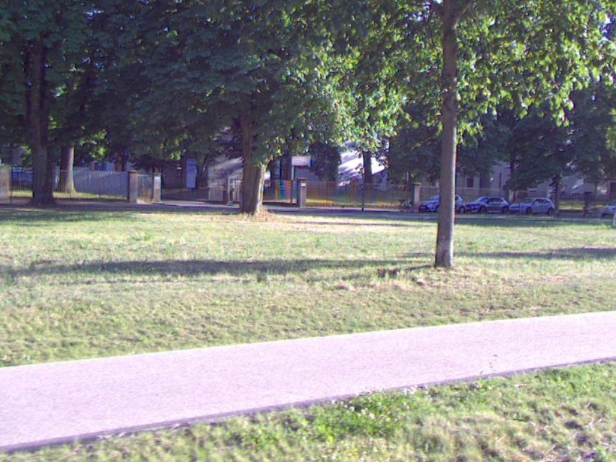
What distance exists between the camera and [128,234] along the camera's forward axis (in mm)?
15132

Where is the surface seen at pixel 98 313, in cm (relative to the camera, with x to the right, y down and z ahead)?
(-200, 76, 694)

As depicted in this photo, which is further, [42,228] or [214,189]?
[214,189]

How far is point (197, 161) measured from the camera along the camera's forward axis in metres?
73.1

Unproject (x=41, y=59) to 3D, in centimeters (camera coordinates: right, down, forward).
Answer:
(-1082, -665, 2888)

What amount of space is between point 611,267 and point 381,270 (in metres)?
4.93

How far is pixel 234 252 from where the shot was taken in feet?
42.1

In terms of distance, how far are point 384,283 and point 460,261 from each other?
3.94m

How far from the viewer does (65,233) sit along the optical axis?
1438 cm

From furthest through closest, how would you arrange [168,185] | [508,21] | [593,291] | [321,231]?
1. [168,185]
2. [321,231]
3. [508,21]
4. [593,291]

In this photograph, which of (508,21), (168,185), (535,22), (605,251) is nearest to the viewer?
(508,21)

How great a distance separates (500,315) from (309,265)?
11.2 feet

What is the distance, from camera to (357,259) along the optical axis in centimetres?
1236

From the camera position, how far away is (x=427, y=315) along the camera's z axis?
8.14 metres

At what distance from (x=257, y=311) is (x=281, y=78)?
18.2 m

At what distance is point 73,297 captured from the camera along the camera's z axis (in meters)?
7.31

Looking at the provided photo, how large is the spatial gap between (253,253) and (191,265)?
2177 mm

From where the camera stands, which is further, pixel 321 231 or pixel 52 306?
pixel 321 231

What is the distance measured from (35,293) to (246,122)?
17062mm

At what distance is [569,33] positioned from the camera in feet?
34.5

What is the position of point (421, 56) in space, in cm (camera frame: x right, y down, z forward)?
(187, -278, 1237)

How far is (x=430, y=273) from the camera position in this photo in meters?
10.2
